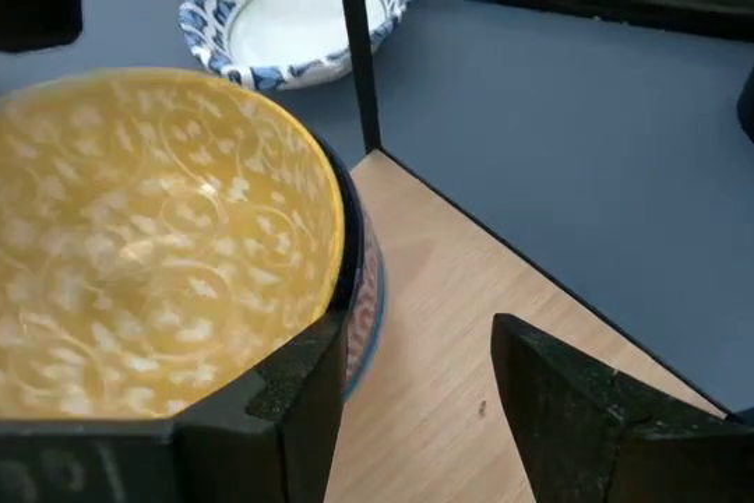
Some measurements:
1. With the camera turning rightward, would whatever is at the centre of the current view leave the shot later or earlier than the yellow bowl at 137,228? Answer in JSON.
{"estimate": "later"}
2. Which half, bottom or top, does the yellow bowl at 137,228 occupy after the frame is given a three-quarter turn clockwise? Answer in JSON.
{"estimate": "bottom"}
